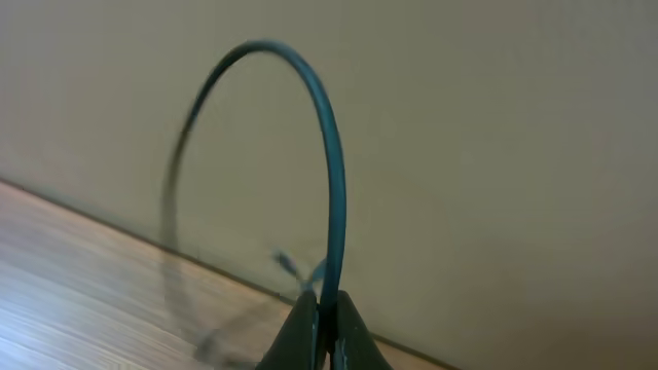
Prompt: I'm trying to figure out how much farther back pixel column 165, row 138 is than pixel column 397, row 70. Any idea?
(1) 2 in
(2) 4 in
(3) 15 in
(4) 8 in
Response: 2

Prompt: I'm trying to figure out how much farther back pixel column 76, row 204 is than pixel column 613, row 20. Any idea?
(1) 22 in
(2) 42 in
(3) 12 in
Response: 3

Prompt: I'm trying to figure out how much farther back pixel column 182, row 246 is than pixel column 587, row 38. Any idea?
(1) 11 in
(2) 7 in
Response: 1

